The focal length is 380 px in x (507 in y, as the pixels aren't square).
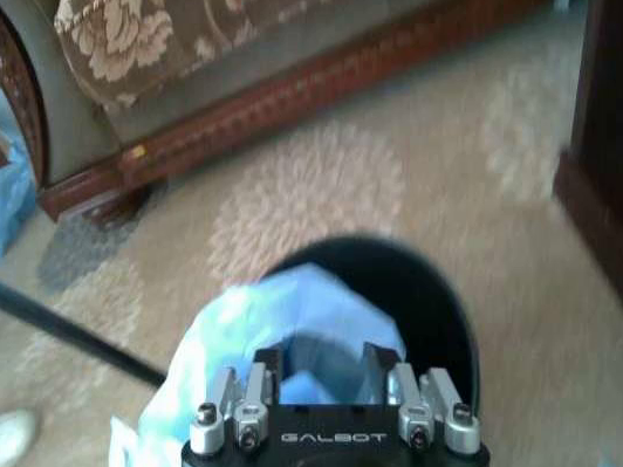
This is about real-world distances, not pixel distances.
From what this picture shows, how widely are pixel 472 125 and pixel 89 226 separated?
3.402 ft

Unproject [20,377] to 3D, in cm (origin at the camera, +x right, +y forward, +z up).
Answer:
(-64.9, 82.3, -24.1)

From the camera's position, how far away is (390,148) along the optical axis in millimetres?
849

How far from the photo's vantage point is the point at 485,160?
0.737 meters

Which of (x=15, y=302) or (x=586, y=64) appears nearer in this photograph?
(x=15, y=302)

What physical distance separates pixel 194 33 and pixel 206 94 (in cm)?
15.5

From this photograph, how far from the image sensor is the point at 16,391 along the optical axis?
803 millimetres

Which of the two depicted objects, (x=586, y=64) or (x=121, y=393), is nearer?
(x=586, y=64)

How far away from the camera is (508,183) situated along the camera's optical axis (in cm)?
69.1

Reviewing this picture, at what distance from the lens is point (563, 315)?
0.535 m

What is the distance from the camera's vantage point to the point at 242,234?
854 mm

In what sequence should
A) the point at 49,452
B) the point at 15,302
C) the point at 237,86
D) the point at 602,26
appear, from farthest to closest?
the point at 237,86, the point at 49,452, the point at 602,26, the point at 15,302

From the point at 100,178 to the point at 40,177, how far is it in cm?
14.5

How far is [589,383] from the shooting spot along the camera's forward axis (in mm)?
479

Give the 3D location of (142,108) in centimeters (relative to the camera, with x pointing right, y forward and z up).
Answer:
(-38.4, 85.2, 21.4)

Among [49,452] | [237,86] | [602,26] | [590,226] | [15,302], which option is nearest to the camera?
[15,302]

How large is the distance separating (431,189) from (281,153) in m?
0.396

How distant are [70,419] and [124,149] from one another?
465 mm

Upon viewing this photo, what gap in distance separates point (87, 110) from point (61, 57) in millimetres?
94

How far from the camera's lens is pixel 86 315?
87.3 cm

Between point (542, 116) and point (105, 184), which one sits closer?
point (542, 116)

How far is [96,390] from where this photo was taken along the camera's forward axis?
0.734m

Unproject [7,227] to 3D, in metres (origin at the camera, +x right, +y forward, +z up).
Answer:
(-0.975, 1.184, 0.014)
